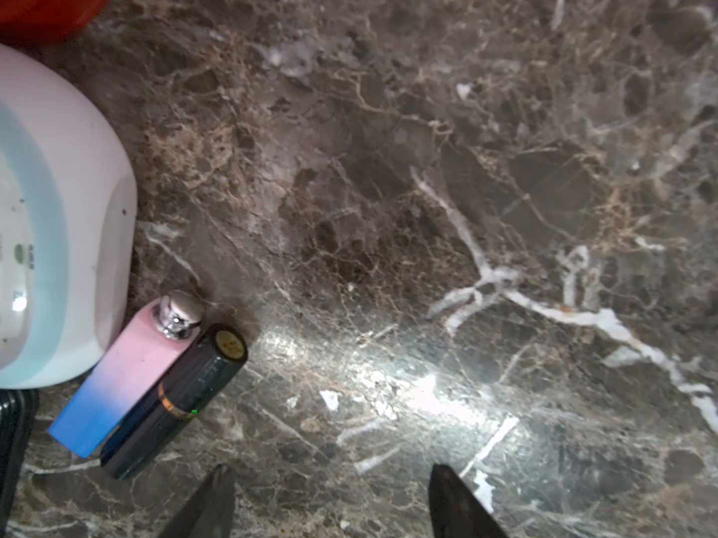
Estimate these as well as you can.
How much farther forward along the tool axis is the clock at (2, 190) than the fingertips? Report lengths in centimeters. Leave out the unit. 3.1
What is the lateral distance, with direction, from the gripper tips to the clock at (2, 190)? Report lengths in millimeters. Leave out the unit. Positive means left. +90
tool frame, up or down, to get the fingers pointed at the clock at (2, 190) up
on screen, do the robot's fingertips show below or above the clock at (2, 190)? below
